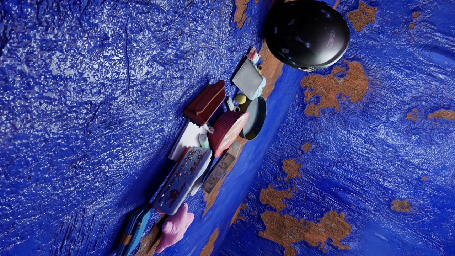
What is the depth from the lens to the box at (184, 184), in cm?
88.7
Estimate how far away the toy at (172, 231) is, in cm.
115.0
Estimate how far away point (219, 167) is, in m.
1.238
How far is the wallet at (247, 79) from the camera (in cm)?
109.0
